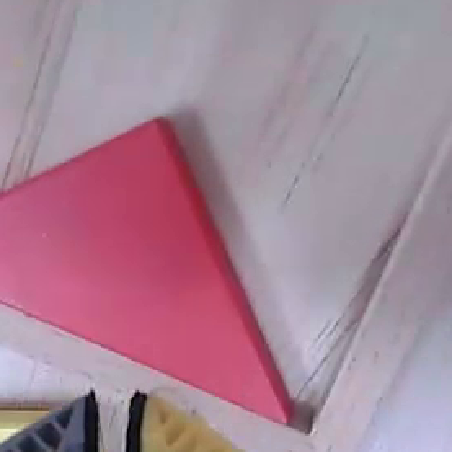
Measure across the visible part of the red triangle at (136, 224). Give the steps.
Actual span ≈ 4.8 cm
Edges: (88, 338), (174, 139)
Span in pixels = √((174 - 88)² + (338 - 139)²) = 217 px
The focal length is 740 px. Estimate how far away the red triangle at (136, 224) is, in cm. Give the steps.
Distance = focal length × actual span / span in pixels = 740 × 4.8 / 217 = 16.4 cm
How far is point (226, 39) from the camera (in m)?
0.144
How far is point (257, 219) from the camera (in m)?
0.153
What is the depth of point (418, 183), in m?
0.144
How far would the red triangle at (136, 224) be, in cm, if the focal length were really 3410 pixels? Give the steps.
Distance = focal length × actual span / span in pixels = 3410 × 4.8 / 217 = 75.4 cm
